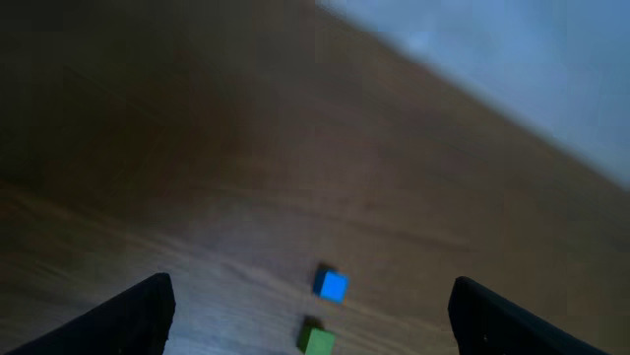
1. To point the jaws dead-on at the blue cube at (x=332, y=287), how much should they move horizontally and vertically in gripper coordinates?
0.6 in right / 7.2 in down
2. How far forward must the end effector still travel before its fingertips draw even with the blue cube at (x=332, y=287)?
roughly 7.3 in
